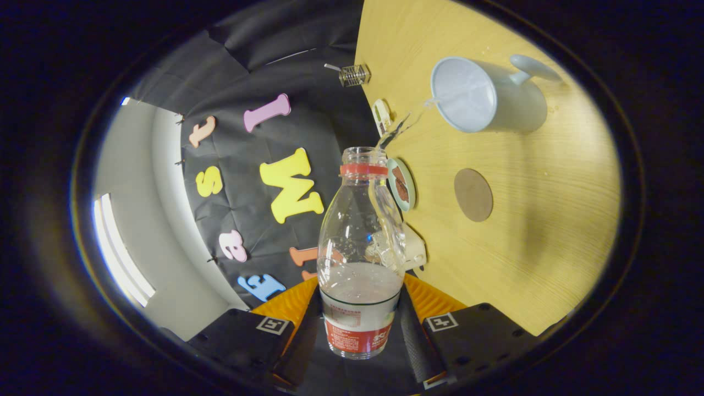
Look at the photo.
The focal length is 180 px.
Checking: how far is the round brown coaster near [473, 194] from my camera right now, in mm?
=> About 258 millimetres
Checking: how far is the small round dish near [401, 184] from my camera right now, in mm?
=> About 545 millimetres
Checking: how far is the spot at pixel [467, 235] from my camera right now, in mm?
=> About 306 millimetres
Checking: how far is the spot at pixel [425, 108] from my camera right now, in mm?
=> About 299 millimetres
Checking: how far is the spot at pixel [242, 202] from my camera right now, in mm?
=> About 892 millimetres
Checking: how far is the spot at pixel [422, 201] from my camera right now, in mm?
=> About 498 millimetres
